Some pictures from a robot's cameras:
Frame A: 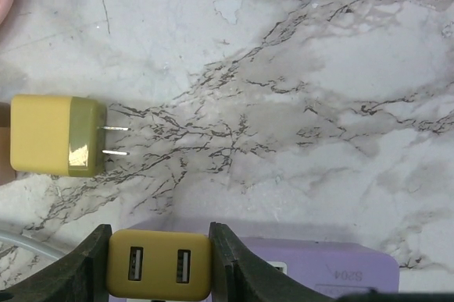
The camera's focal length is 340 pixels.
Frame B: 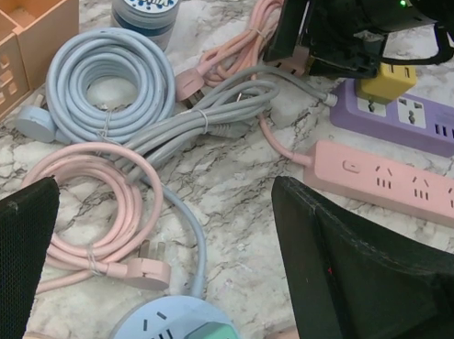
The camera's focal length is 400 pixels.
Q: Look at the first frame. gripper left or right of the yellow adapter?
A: Right
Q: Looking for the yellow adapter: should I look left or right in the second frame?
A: Right
